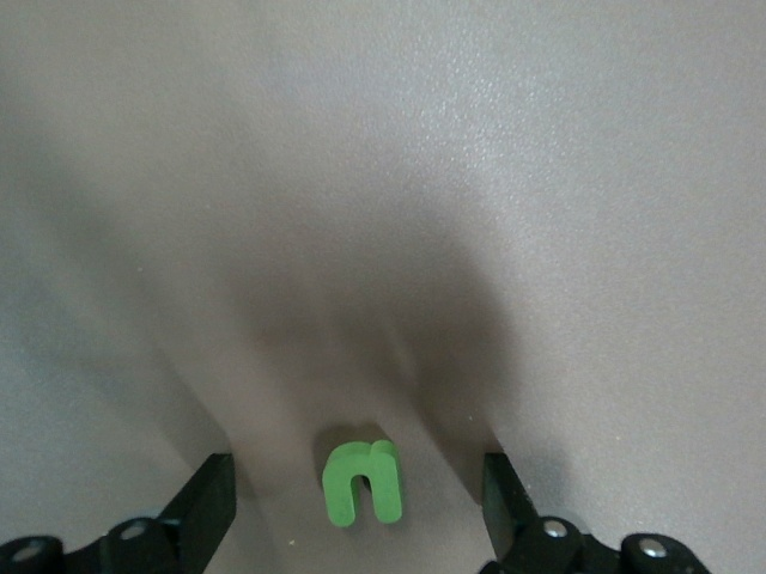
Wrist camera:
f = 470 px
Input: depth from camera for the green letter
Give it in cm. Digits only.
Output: 14.1
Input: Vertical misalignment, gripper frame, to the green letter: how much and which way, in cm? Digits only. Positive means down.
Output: -1.3
